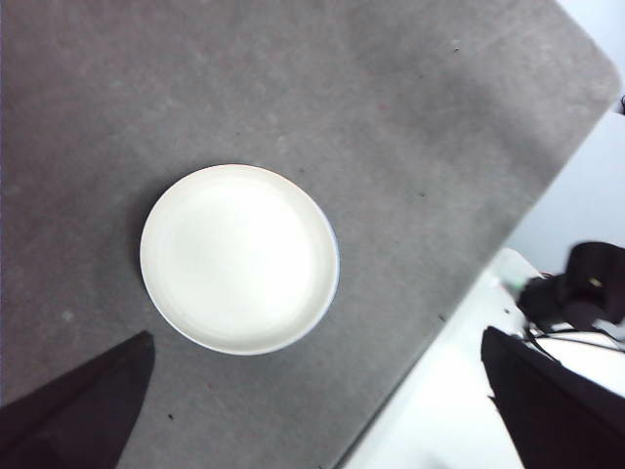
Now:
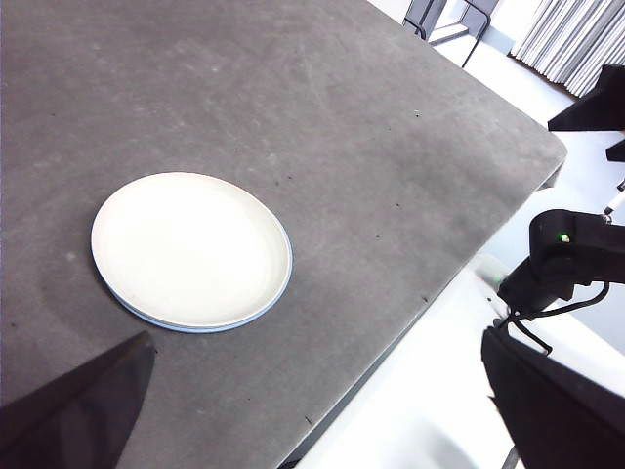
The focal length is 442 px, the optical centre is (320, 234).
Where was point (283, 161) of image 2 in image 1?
[294, 147]
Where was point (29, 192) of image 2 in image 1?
[6, 234]
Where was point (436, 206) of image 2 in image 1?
[464, 191]
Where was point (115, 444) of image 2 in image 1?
on the gripper
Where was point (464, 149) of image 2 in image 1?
[505, 100]
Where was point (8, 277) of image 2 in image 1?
[6, 351]
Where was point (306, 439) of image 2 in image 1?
out of view
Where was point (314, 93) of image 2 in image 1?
[331, 26]
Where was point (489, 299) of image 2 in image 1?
[507, 311]
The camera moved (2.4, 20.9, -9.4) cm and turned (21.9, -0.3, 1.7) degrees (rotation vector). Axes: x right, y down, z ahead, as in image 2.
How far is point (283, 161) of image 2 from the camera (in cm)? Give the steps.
In image 1: (294, 147)
Lens distortion: small
Corrected for the turn = (294, 147) rotated by (-21.9, 0.3, -1.7) degrees = (296, 319)
Parallax in y = 319 - 161 = 158 px
Pixels from centre = 319 - 234 = 85 px
Depth = (focal length * move down - pixels from centre * move ahead) / parallax = (442 * 20.9 - 85 * (-9.4)) / 158 = (9237.8 - (-799)) / 158 = 10036.8 / 158 = 63.5 cm
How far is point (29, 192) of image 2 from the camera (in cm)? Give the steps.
In image 1: (6, 234)
Lens distortion: small
Corrected for the turn = (6, 234) rotated by (-21.9, 0.3, -1.7) degrees = (-13, 422)
Parallax in y = 422 - 192 = 230 px
Pixels from centre = 422 - 234 = 188 px
Depth = (focal length * move down - pixels from centre * move ahead) / parallax = (442 * 20.9 - 188 * (-9.4)) / 230 = (9237.8 - (-1767.2)) / 230 = 11005 / 230 = 47.8 cm
